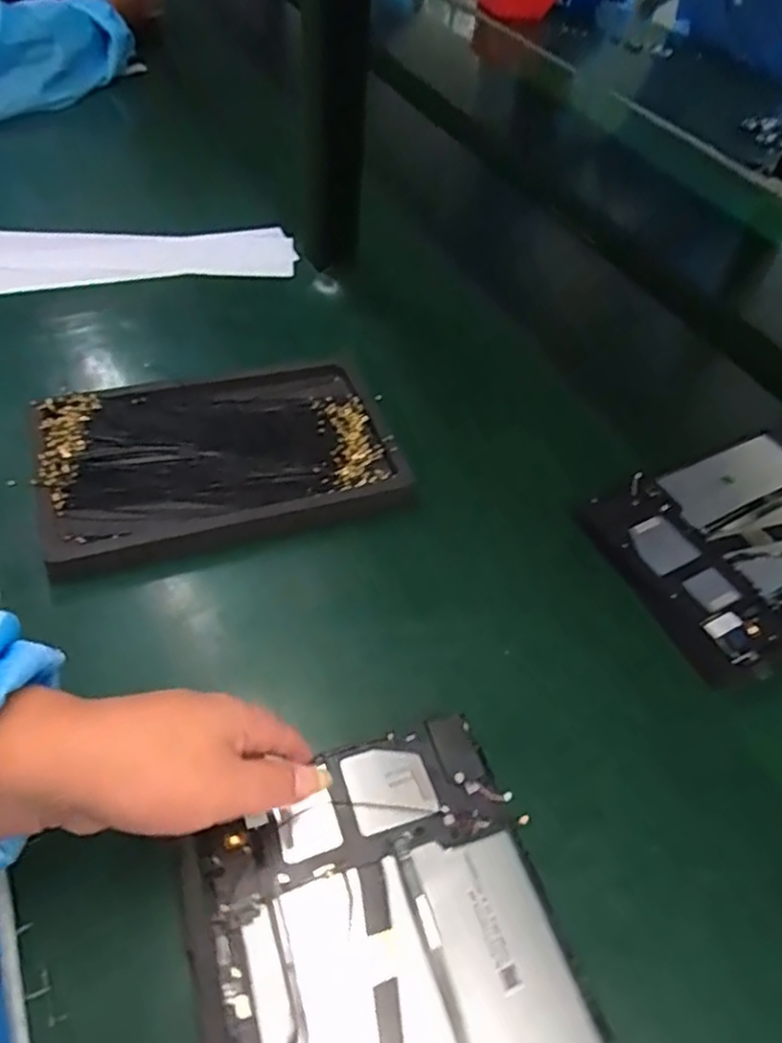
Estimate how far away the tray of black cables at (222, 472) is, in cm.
49.9
